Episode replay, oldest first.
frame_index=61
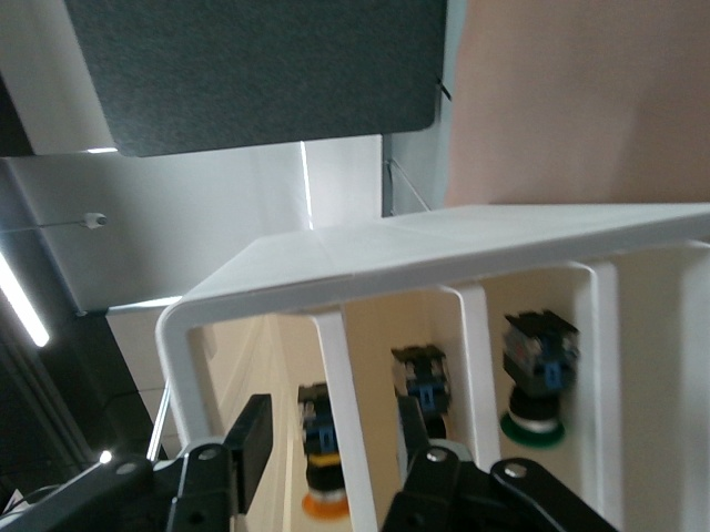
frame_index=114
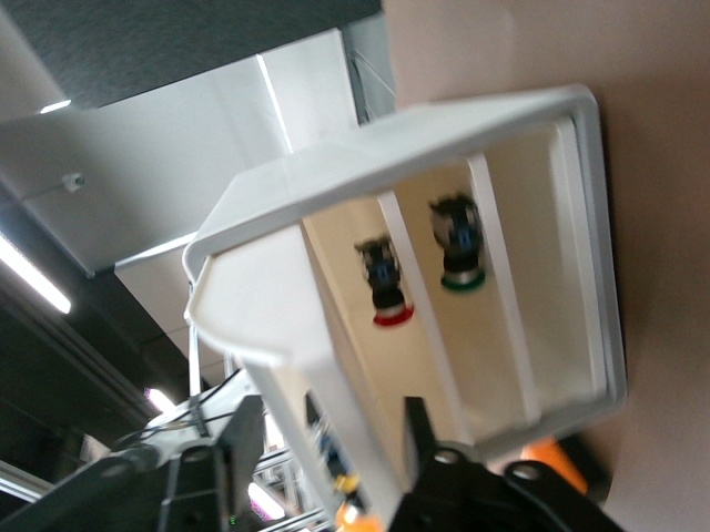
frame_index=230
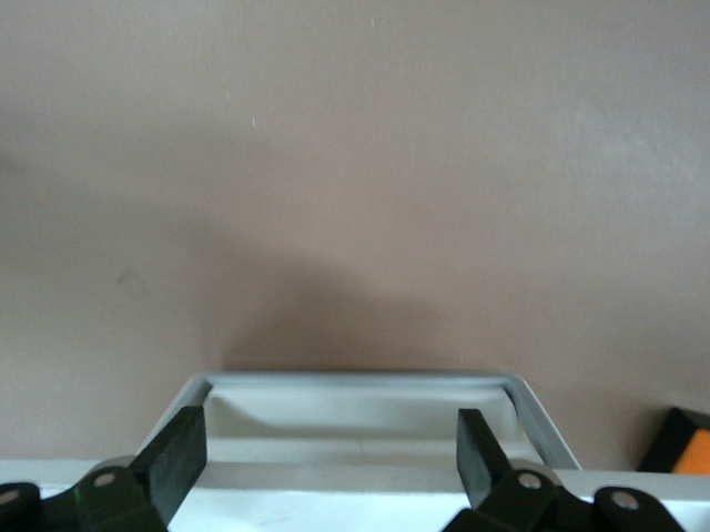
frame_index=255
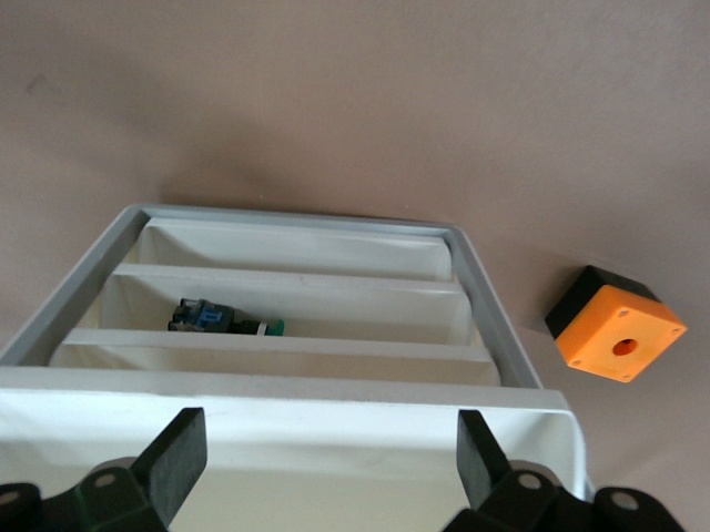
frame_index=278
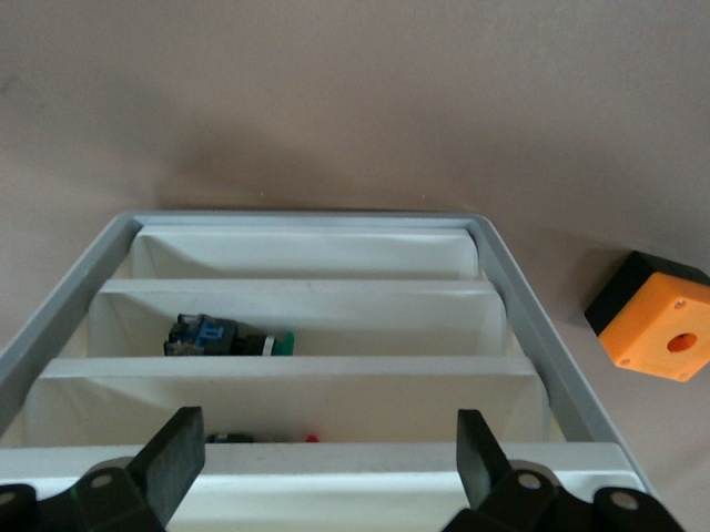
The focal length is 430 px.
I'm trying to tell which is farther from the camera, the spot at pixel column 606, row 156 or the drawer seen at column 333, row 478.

Of the spot at pixel column 606, row 156 and the drawer seen at column 333, row 478, the more distant from the viewpoint is the spot at pixel column 606, row 156.

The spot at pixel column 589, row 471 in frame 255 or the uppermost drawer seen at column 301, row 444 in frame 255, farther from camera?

Measured from the camera, the farther of the spot at pixel column 589, row 471 in frame 255 and the uppermost drawer seen at column 301, row 444 in frame 255 is the spot at pixel column 589, row 471 in frame 255.

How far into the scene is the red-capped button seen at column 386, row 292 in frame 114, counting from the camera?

Seen from the camera, the red-capped button seen at column 386, row 292 in frame 114 lies at a depth of 0.384 m.

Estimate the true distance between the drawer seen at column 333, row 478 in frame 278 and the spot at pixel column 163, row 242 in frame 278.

Measured in 3D, the distance from the drawer seen at column 333, row 478 in frame 278 to the spot at pixel column 163, row 242 in frame 278 is 0.237 m.

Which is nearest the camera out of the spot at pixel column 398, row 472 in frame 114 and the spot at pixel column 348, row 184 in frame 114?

Between the spot at pixel column 398, row 472 in frame 114 and the spot at pixel column 348, row 184 in frame 114, the lens is nearest to the spot at pixel column 398, row 472 in frame 114.

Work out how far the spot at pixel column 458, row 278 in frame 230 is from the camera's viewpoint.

From the lens, the spot at pixel column 458, row 278 in frame 230 is about 0.350 m away.

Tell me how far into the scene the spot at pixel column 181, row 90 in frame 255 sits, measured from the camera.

The depth of the spot at pixel column 181, row 90 in frame 255 is 0.318 m.

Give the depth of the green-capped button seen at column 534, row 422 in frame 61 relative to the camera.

The distance from the camera to the green-capped button seen at column 534, row 422 in frame 61 is 0.257 m.

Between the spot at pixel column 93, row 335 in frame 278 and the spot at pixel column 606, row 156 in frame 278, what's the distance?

A string stretched from the spot at pixel column 93, row 335 in frame 278 to the spot at pixel column 606, row 156 in frame 278 would measure 0.368 m.

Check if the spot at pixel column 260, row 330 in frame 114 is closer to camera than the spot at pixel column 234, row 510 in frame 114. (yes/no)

No.

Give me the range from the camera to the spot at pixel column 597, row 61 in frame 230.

The z-distance from the camera to the spot at pixel column 597, row 61 in frame 230 is 0.296 m.

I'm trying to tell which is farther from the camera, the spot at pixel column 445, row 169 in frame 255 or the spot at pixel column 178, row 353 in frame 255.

Of the pair the spot at pixel column 445, row 169 in frame 255 and the spot at pixel column 178, row 353 in frame 255, the one farther out is the spot at pixel column 445, row 169 in frame 255.

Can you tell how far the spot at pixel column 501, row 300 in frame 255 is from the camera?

The camera sees the spot at pixel column 501, row 300 in frame 255 at a depth of 0.437 m.

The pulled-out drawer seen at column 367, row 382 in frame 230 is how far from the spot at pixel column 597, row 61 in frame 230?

Measured point to point, the spot at pixel column 597, row 61 in frame 230 and the pulled-out drawer seen at column 367, row 382 in frame 230 are 0.297 m apart.

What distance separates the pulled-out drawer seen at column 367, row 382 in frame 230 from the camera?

The camera is separated from the pulled-out drawer seen at column 367, row 382 in frame 230 by 0.366 m.

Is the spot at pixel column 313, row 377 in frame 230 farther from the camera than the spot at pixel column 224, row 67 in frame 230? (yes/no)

Yes.

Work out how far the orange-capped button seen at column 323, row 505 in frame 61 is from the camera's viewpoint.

Measured from the camera, the orange-capped button seen at column 323, row 505 in frame 61 is 0.266 m away.

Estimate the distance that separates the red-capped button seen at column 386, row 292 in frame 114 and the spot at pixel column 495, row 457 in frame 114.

The 3D distance between the red-capped button seen at column 386, row 292 in frame 114 and the spot at pixel column 495, row 457 in frame 114 comes to 0.178 m.

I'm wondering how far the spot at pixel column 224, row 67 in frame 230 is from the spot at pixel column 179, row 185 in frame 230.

The segment joining the spot at pixel column 179, row 185 in frame 230 and the spot at pixel column 224, row 67 in frame 230 has a length of 0.097 m.

